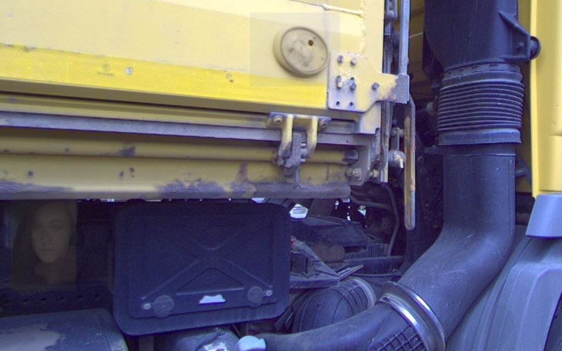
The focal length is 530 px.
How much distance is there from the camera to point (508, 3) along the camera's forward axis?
1542 mm

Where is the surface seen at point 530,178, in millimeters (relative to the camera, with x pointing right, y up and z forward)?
(756, -9, 1523)

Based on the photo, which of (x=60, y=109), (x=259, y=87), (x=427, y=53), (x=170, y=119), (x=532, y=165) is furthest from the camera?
(x=427, y=53)

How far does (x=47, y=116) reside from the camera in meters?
1.27

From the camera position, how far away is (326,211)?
327cm

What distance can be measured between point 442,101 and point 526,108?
27 cm

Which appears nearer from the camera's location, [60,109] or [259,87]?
[60,109]

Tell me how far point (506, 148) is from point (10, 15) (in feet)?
4.50

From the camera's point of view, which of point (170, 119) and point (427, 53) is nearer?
point (170, 119)

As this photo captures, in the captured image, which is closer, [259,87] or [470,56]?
[259,87]

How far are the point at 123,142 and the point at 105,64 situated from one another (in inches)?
13.4

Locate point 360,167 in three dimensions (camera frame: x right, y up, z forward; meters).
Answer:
(0.41, 0.04, 2.67)

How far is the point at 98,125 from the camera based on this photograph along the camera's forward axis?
3.55ft

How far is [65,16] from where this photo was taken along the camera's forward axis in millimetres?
1275

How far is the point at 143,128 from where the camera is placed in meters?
1.05

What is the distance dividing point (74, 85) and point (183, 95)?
0.25 m

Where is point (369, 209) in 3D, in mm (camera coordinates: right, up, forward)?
(455, -166, 2675)

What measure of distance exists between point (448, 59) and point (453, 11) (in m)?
0.17

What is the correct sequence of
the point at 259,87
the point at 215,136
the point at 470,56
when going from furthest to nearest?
the point at 470,56, the point at 259,87, the point at 215,136

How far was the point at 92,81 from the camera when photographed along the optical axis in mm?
1302

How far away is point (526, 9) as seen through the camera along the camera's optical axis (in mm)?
1626

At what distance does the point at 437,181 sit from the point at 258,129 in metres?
0.77

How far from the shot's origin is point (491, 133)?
1507 millimetres
